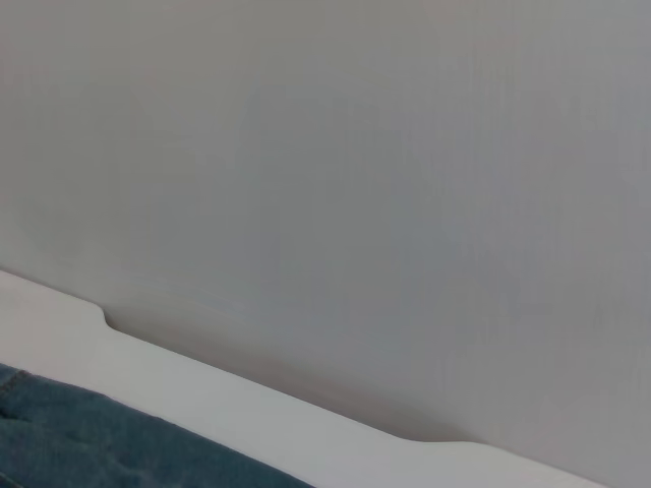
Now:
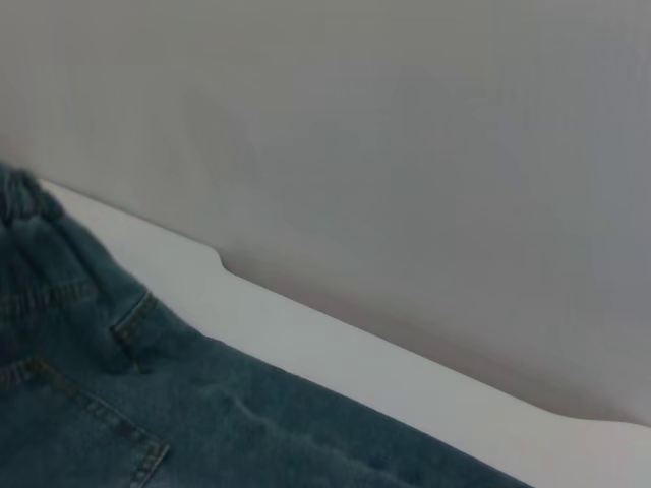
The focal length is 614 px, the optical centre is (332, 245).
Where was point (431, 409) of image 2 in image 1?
[296, 447]
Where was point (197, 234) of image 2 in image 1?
[80, 292]
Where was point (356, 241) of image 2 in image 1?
[229, 292]
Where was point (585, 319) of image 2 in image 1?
[424, 353]
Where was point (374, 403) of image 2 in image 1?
[244, 446]
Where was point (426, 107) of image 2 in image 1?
[275, 172]
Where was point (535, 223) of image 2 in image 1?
[375, 271]
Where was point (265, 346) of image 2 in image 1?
[143, 401]
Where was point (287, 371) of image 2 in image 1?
[162, 424]
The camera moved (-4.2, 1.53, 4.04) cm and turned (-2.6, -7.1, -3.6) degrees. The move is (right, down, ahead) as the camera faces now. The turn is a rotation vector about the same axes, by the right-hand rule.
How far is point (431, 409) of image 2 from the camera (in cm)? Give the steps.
In image 1: (296, 447)
Lens distortion: small
Corrected for the turn = (296, 447) rotated by (2.6, 7.1, 3.6) degrees = (361, 416)
Disparity in x = 361 − 431 = -70 px
Pixels from centre = 361 − 332 = 29 px
Depth = (focal length × move right − pixels from centre × move ahead) ÷ disparity = (614 × (-4.2) − 29 × 4.04) ÷ (-70) = (-2578.8 − 117.16) ÷ (-70) = -2695.96 ÷ (-70) = 38.5 cm
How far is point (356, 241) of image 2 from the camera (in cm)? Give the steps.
In image 1: (229, 292)
Lens distortion: small
Corrected for the turn = (229, 292) rotated by (2.6, 7.1, 3.6) degrees = (304, 260)
Disparity in x = 304 − 356 = -52 px
Pixels from centre = 304 − 332 = -28 px
Depth = (focal length × move right − pixels from centre × move ahead) ÷ disparity = (614 × (-4.2) − (-28) × 4.04) ÷ (-52) = (-2578.8 − (-113.12)) ÷ (-52) = -2465.68 ÷ (-52) = 47.4 cm
